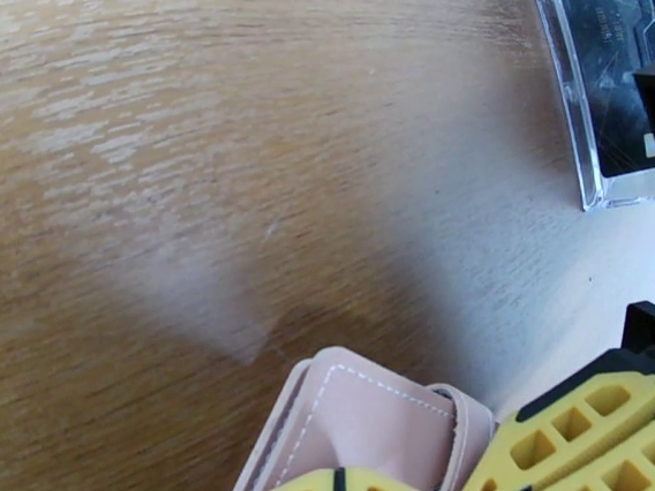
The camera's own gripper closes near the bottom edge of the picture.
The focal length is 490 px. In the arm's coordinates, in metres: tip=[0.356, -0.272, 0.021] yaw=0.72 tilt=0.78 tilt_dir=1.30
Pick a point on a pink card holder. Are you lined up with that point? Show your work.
Pink card holder: pixel (362, 423)
Where the gripper would land if it went straight down: (351, 473)
Gap right in the picture ≈ 0.004 m
Gap up in the picture ≈ 0.010 m
Picture right, in the arm's axes = (cos(yaw), sin(yaw)) = (cos(0.72), sin(0.72)) = (0.752, 0.659)
Picture up, in the arm's axes = (-sin(yaw), cos(yaw)) = (-0.659, 0.752)
Move = gap right × picture right + gap up × picture up = 0.004 × (0.752, 0.659) + 0.010 × (-0.659, 0.752) = (-0.004, 0.010) m
New position = tip + move = (0.356, -0.272) + (-0.004, 0.010) = (0.352, -0.262) m
Length of the move = √((-0.004)² + 0.010²) = 0.011 m
Lined up (within 0.02 m)? 0.011 < 0.02, so yes
